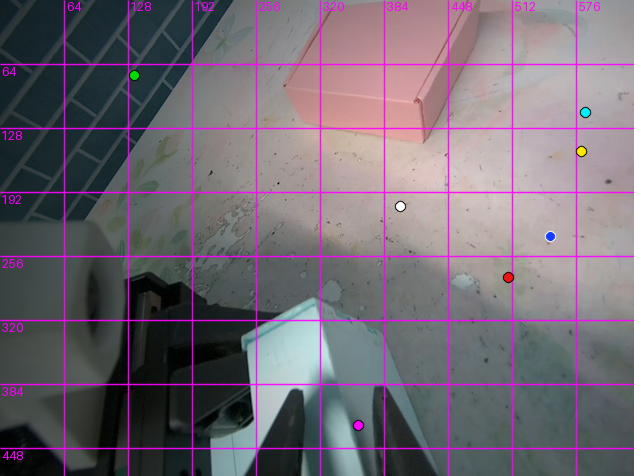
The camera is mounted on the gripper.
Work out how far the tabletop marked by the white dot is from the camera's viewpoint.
22.2cm

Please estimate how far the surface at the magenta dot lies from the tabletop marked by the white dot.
16.6cm

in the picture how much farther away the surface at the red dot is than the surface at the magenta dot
7.7cm

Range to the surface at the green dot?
52.4cm

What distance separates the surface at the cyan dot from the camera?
18.1cm

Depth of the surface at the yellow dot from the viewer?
17.4cm

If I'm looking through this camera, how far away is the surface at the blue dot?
16.5cm

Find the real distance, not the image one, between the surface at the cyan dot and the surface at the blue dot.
9.2cm

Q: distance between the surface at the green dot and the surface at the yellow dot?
65.7cm

